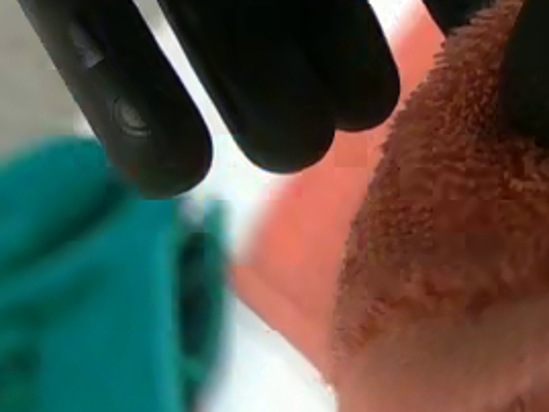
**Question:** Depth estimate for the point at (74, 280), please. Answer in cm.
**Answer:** 33.8 cm

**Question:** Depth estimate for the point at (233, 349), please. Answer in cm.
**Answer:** 33.4 cm

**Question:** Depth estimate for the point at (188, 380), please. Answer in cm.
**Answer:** 32.6 cm

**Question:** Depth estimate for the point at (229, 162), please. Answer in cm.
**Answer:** 42.1 cm

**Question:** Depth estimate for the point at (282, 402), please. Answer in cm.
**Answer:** 30.5 cm

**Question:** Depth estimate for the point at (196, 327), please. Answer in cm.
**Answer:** 33.9 cm

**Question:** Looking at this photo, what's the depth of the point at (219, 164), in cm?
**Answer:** 42.7 cm

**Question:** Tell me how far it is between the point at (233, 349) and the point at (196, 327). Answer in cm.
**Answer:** 1.8 cm

